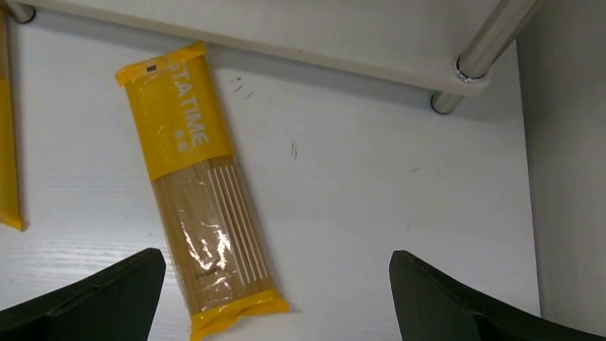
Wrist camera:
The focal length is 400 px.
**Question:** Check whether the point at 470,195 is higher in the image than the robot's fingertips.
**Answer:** Yes.

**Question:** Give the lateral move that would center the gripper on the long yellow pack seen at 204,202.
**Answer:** 0.073 m left.

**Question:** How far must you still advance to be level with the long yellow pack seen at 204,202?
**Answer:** 0.153 m.

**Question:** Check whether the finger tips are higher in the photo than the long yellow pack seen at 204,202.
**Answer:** No.

